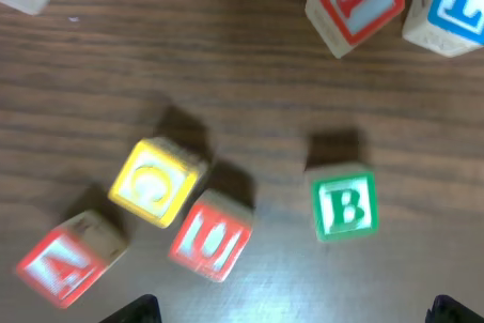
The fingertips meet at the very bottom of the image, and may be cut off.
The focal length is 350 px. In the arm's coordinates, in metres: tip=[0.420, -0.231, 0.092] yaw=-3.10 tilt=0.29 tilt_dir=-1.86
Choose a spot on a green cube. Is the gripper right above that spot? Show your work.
Green cube: pixel (343, 183)
Going straight down, the gripper lands at: (273, 220)
Offset right in the image ≈ 0.031 m
Offset up in the image ≈ 0.026 m
Image right, in the arm's axes = (cos(yaw), sin(yaw)) = (cos(-3.10), sin(-3.10)) = (-0.999, -0.042)
Image up, in the arm's axes = (-sin(yaw), cos(yaw)) = (0.042, -0.999)
Move = offset right × image right + offset up × image up = 0.031 × (-0.999, -0.042) + 0.026 × (0.042, -0.999) = (-0.030, -0.027) m
Target = tip + move = (0.420, -0.231) + (-0.030, -0.027) = (0.390, -0.258) m
Length of the move = √((-0.030)² + (-0.027)²) = 0.040 m
Lined up (within 0.02 m)? 0.040 ≥ 0.02, so no
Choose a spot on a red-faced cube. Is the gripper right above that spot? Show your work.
Red-faced cube: pixel (215, 234)
Going straight down, the gripper lands at: (273, 220)
Offset right in the image ≈ -0.028 m
Offset up in the image ≈ 0.001 m
Image right, in the arm's axes = (cos(yaw), sin(yaw)) = (cos(-3.10), sin(-3.10)) = (-0.999, -0.042)
Image up, in the arm's axes = (-sin(yaw), cos(yaw)) = (0.042, -0.999)
Move = offset right × image right + offset up × image up = -0.028 × (-0.999, -0.042) + 0.001 × (0.042, -0.999) = (0.028, 0.000) m
Target = tip + move = (0.420, -0.231) + (0.028, 0.000) = (0.448, -0.231) m
Length of the move = √(0.028² + 0.000²) = 0.028 m
Lined up (within 0.02 m)? 0.028 ≥ 0.02, so no
